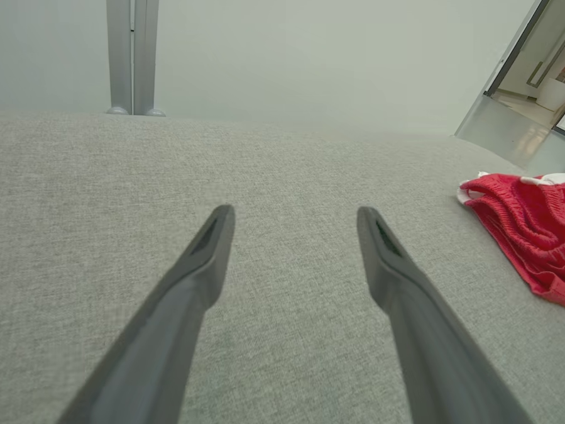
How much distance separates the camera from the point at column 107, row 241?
I'd estimate 16.3 cm.
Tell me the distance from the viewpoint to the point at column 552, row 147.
273.3 cm or so.
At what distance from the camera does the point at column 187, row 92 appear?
Roughly 59.0 cm.
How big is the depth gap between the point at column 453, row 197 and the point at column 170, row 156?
That's about 7.7 cm.
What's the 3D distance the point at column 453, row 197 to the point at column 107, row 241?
It's about 31.9 cm.
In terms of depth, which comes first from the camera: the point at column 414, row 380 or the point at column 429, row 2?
The point at column 414, row 380, I think.
